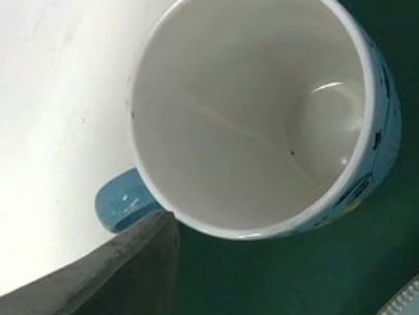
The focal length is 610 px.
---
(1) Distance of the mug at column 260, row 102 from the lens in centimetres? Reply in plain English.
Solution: From where the picture was taken, the mug at column 260, row 102 is about 25.1 cm away.
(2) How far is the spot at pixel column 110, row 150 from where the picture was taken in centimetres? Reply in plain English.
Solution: The spot at pixel column 110, row 150 sits 33.3 cm from the camera.
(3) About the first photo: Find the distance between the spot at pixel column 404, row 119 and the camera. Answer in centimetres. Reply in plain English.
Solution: From the look of it, the spot at pixel column 404, row 119 is 25.6 cm from the camera.
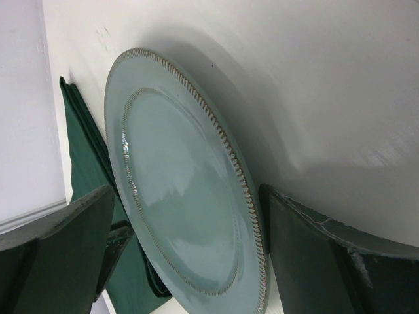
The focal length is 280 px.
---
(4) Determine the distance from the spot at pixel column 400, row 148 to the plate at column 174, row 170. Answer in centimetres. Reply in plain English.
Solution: Straight-line distance, the spot at pixel column 400, row 148 to the plate at column 174, row 170: 14.7 cm.
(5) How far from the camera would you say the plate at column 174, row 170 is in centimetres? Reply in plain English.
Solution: From the look of it, the plate at column 174, row 170 is 21.2 cm from the camera.
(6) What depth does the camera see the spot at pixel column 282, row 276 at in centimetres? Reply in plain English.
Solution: The camera sees the spot at pixel column 282, row 276 at a depth of 11.6 cm.
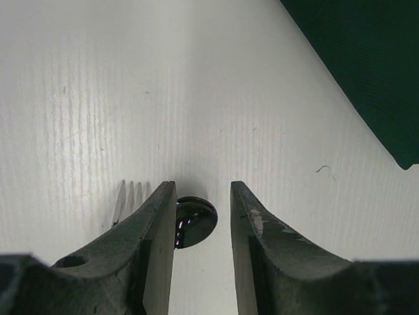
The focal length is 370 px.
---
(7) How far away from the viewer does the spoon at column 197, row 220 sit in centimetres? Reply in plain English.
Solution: The camera is separated from the spoon at column 197, row 220 by 25.4 cm.
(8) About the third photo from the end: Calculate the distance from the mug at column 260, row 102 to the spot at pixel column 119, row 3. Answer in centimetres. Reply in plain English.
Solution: The real-world distance between the mug at column 260, row 102 and the spot at pixel column 119, row 3 is approximately 12.6 cm.
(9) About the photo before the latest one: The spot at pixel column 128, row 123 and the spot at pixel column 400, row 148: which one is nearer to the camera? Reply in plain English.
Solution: The spot at pixel column 128, row 123 and the spot at pixel column 400, row 148 differ in depth, and the closer of them is the spot at pixel column 400, row 148.
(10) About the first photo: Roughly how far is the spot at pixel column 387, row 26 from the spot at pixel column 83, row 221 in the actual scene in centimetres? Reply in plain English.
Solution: The distance from the spot at pixel column 387, row 26 to the spot at pixel column 83, row 221 is 18.9 cm.
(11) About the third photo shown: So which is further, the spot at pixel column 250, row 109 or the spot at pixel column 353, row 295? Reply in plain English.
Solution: Between the spot at pixel column 250, row 109 and the spot at pixel column 353, row 295, the object deeper in the scene is the spot at pixel column 250, row 109.
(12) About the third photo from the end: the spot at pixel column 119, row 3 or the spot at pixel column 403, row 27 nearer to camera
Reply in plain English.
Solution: Measured from the camera, the closer of the spot at pixel column 119, row 3 and the spot at pixel column 403, row 27 is the spot at pixel column 403, row 27.
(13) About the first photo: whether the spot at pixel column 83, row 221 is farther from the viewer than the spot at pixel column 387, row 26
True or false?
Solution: True
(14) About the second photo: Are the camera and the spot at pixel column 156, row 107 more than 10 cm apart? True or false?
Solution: True
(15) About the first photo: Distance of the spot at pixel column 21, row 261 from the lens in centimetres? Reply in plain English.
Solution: Measured from the camera, the spot at pixel column 21, row 261 is 35.6 cm away.
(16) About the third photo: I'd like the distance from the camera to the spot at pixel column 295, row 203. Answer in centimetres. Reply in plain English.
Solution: The estimated depth of the spot at pixel column 295, row 203 from the camera is 28.1 cm.
